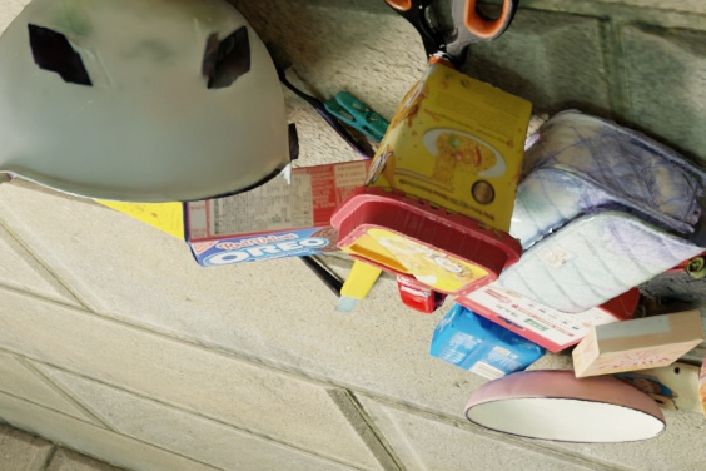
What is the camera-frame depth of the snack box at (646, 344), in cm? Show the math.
Opposite edges: (571, 354), (704, 334)
Physical span across the line of sight ≈ 11.2 cm
Apparent span = √((704 − 571)² + (354 − 334)²) = 134 px
Focal length ≈ 1150 px
Distance = focal length × physical span / apparent span = 1150 × 11.2 / 134 = 96.1 cm
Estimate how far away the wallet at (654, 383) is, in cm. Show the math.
Opposite edges: (613, 376), (698, 378)
Physical span across the line of sight ≈ 8.2 cm
Apparent span = √((698 − 613)² + (378 − 376)²) = 85 px
Distance = focal length × physical span / apparent span = 1150 × 8.2 / 85 = 110.9 cm
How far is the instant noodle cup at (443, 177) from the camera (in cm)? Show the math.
Opposite edges: (488, 84), (401, 276)
Physical span across the line of sight ≈ 14.2 cm
Apparent span = √((488 − 401)² + (276 − 84)²) = 211 px
Distance = focal length × physical span / apparent span = 1150 × 14.2 / 211 = 77.4 cm
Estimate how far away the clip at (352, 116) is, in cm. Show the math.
Opposite edges: (329, 97), (384, 135)
Physical span across the line of sight ≈ 5.2 cm
Apparent span = √((384 − 329)² + (135 − 97)²) = 67 px
Distance = focal length × physical span / apparent span = 1150 × 5.2 / 67 = 89.3 cm
